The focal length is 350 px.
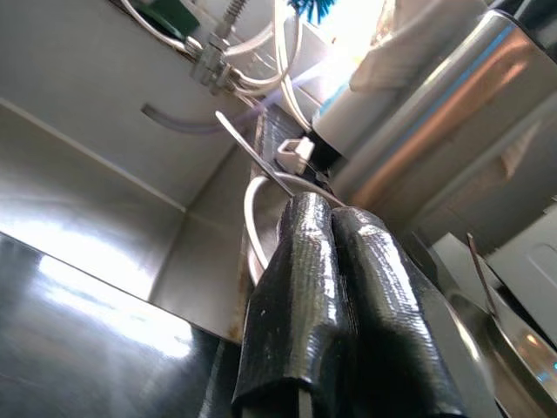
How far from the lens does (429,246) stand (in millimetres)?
575

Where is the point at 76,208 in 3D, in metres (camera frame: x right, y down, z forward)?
(-0.282, 0.004, 0.485)

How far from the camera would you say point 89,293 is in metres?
0.13

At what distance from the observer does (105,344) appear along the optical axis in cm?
12.1

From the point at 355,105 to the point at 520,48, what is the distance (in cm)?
17.9

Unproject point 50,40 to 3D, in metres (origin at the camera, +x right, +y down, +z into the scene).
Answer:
(-0.316, -0.230, 0.483)

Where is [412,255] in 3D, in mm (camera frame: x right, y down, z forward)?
(189, 70, 488)

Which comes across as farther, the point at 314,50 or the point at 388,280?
the point at 314,50

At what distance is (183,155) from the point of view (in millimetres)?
573

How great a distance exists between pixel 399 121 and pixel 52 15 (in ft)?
1.55

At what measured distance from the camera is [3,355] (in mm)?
103

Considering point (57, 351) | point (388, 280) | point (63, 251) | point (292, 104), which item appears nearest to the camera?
point (388, 280)

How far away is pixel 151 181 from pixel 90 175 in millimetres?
94

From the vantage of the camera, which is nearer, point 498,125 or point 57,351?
point 57,351

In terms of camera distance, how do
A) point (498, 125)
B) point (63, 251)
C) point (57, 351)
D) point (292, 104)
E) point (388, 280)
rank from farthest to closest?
point (292, 104)
point (63, 251)
point (498, 125)
point (57, 351)
point (388, 280)

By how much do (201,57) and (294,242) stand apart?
369 mm

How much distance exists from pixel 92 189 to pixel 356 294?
0.55 metres

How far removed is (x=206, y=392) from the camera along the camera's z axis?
0.13 metres

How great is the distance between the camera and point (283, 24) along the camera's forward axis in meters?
0.46

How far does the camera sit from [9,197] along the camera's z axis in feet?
1.43

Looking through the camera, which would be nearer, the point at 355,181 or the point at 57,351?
the point at 57,351

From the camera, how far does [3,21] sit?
0.47 meters

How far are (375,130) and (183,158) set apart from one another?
32.0 centimetres
